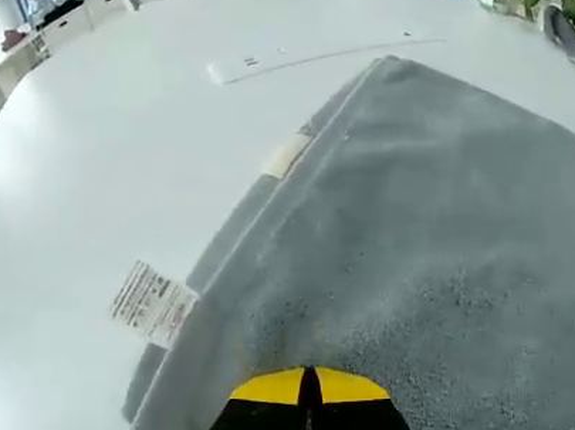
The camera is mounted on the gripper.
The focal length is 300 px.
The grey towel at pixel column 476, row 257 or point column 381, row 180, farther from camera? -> Point column 381, row 180.
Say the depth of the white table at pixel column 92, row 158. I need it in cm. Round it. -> 23 cm.
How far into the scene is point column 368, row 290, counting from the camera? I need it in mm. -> 130 mm.
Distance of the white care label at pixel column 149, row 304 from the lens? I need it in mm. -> 141 mm.
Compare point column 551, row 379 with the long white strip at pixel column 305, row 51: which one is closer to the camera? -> Point column 551, row 379.
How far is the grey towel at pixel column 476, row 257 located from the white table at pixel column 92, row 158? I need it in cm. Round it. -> 30 cm.
